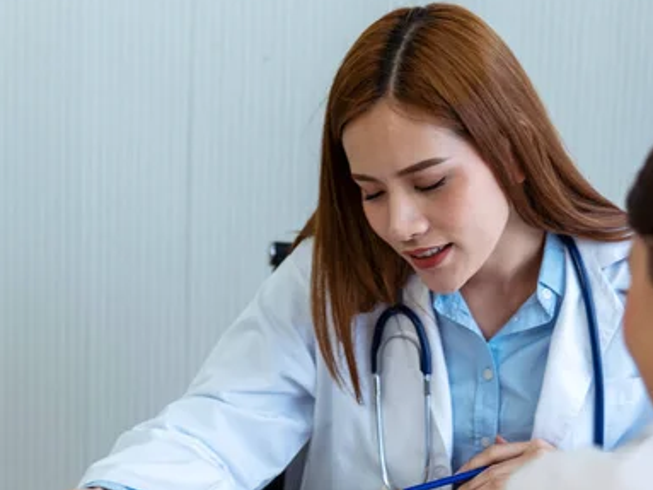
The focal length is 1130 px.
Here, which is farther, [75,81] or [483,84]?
[75,81]

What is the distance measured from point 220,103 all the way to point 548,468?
1672 millimetres

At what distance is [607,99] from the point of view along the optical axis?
2418 millimetres

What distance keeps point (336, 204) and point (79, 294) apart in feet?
3.10

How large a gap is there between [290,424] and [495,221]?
40 centimetres

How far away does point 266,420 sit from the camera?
1525 mm

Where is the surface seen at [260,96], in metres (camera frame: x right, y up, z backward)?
(-0.13, 0.30, -2.31)

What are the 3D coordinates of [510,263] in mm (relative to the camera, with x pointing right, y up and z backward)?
(259, -26, -1576)

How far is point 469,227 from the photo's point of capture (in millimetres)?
1430

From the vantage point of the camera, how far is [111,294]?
2.32 metres

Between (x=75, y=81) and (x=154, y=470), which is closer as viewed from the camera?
(x=154, y=470)

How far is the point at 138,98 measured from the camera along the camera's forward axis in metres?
2.28

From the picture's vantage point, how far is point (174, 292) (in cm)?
235

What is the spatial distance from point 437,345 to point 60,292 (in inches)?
41.3

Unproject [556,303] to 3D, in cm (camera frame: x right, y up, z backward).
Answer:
(32, -8, -153)

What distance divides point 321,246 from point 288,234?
2.55 ft

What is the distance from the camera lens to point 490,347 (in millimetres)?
1526

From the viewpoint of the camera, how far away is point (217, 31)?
2.29m

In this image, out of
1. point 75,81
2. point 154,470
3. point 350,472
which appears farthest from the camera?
point 75,81

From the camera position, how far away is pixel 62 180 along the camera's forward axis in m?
2.28

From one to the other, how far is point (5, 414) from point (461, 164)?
4.31 ft

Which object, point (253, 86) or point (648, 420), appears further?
point (253, 86)

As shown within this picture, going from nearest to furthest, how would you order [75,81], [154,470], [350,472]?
[154,470]
[350,472]
[75,81]
